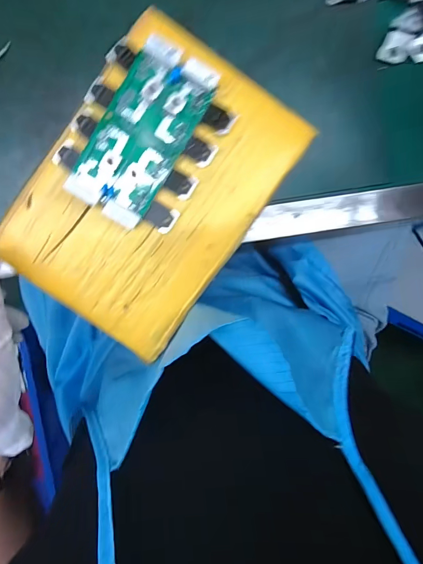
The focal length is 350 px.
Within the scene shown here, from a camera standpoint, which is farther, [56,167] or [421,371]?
[421,371]

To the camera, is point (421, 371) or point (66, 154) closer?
point (66, 154)

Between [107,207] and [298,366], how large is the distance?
0.511ft

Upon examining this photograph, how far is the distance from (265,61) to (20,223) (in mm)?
204

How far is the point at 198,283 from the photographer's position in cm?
24.2

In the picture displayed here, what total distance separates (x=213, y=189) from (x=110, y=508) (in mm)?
188

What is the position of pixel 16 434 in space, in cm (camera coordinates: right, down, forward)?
(-12.8, 9.8, 21.9)

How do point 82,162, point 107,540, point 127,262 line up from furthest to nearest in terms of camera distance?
point 127,262 → point 82,162 → point 107,540

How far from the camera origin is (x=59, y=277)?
0.227 metres

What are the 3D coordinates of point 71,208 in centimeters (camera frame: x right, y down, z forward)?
(-9.5, -5.0, 22.3)

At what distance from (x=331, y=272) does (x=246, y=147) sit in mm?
270

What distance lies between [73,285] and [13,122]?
0.409 feet

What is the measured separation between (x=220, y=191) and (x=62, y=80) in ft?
0.452

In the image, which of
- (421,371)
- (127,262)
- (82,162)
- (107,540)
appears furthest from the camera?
(421,371)

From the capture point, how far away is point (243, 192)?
238 millimetres

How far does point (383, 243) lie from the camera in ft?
1.516

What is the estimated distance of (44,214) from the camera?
0.724ft

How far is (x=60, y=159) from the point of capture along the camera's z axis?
0.703ft

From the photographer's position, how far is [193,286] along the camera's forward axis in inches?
9.51

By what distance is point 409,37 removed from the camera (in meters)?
0.247

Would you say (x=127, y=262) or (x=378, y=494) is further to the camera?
(x=127, y=262)

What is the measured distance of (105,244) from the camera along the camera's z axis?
0.754ft

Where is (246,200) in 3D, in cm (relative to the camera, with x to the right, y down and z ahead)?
(2.3, -5.7, 23.9)
